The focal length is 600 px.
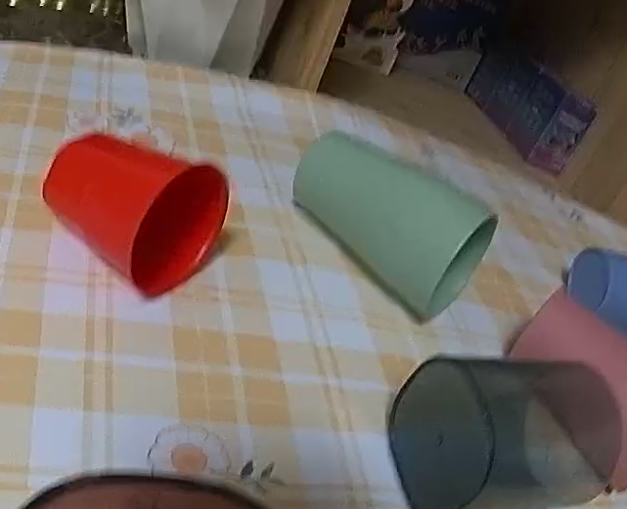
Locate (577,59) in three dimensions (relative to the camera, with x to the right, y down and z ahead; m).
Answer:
(0.382, -0.285, 0.759)

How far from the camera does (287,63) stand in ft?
1.764

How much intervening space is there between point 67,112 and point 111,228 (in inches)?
6.80

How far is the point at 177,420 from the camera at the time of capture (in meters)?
0.222

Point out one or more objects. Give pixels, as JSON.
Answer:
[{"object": "grey clear cup", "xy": [489, 438]}]

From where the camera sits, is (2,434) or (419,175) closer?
(2,434)

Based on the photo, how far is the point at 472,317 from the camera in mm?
372

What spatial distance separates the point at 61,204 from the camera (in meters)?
0.255

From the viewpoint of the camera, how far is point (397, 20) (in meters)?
0.716

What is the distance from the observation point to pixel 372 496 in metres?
0.235

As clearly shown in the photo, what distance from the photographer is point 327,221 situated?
353 mm

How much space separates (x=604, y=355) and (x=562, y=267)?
21.3 cm

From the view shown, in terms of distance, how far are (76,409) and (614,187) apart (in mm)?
695

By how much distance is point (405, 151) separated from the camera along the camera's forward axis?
524mm

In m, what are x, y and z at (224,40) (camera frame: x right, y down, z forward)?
(-0.065, -0.189, 0.503)

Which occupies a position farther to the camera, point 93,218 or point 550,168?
point 550,168

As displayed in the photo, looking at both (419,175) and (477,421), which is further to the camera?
(419,175)

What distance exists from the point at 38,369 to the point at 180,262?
94 mm
